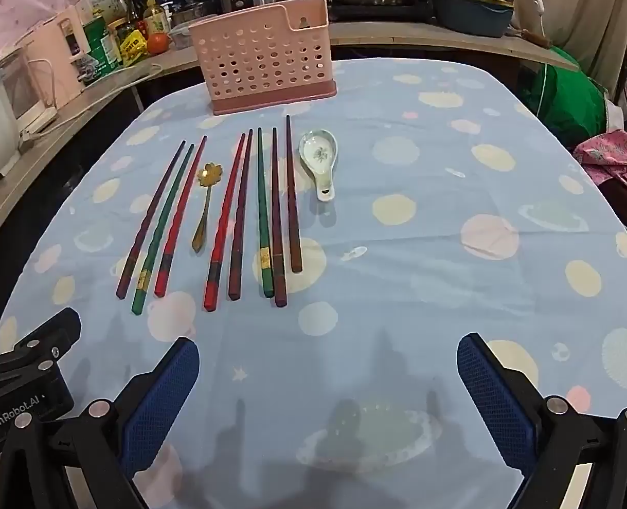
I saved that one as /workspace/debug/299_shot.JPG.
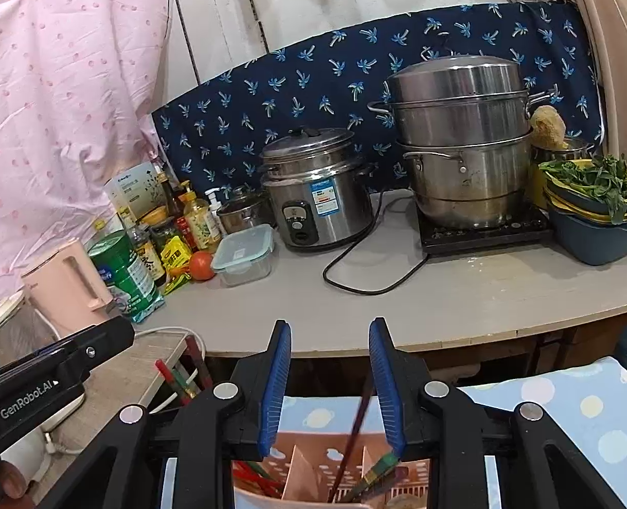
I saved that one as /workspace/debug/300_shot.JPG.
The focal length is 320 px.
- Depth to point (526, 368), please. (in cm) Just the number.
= 59.7
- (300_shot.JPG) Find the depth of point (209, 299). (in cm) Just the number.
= 70.6
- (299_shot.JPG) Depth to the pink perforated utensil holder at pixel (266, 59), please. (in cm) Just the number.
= 36.1
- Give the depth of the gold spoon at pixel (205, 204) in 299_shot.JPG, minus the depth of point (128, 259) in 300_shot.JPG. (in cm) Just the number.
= -37.3
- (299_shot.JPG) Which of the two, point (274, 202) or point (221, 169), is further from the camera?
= point (221, 169)
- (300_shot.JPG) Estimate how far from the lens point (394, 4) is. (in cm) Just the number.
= 72.4
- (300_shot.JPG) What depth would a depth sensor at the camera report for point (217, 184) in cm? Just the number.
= 109.0
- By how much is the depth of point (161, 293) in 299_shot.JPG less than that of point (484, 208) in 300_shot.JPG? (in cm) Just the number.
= 29.8
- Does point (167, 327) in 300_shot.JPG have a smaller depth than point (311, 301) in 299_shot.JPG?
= No.
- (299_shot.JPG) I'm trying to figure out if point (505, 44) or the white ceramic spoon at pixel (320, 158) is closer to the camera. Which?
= white ceramic spoon at pixel (320, 158)
